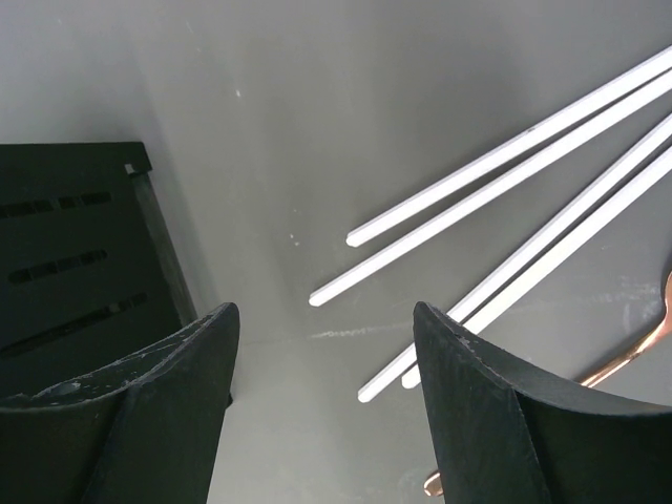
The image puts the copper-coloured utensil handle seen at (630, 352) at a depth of one hundred seventy-two millimetres.
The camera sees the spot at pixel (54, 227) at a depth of two hundred ten millimetres.
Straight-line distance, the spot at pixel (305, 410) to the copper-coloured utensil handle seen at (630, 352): one hundred eighty millimetres.
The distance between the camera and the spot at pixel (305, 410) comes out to two hundred sixty-two millimetres.
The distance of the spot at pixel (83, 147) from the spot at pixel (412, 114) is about one hundred eighty-three millimetres.
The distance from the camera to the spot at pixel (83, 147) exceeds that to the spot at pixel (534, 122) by sixty-four millimetres.
